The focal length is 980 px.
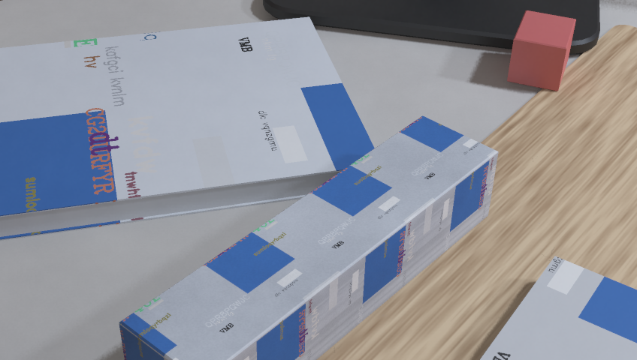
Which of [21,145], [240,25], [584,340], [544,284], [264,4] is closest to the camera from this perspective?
[584,340]

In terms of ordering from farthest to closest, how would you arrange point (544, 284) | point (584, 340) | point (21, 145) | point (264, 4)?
point (264, 4), point (21, 145), point (544, 284), point (584, 340)

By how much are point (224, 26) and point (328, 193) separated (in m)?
0.21

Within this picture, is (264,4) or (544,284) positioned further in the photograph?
(264,4)

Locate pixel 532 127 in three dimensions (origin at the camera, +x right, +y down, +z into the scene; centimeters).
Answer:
(12.0, -3.0, 54.9)

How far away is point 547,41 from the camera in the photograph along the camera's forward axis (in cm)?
56.6

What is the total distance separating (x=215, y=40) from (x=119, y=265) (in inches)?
7.38

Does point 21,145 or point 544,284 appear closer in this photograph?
point 544,284

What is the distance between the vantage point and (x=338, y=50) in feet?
2.02

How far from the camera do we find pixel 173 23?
25.16 inches

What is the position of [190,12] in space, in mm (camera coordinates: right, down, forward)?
(-85, -111, 652)

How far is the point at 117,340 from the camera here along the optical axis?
418mm

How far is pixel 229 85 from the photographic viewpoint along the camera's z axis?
1.814 ft

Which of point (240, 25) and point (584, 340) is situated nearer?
point (584, 340)

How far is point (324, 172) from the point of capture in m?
0.49

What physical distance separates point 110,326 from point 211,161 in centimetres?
10.8

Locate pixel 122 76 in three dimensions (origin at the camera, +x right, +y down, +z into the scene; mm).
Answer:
(-111, -59, 558)

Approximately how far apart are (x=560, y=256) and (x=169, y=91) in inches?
9.07

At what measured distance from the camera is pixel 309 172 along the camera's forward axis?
0.49 meters

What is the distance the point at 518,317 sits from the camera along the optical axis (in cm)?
41.0

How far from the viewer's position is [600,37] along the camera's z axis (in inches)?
25.03

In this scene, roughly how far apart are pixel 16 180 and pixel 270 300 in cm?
17.0

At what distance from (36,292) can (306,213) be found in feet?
0.42
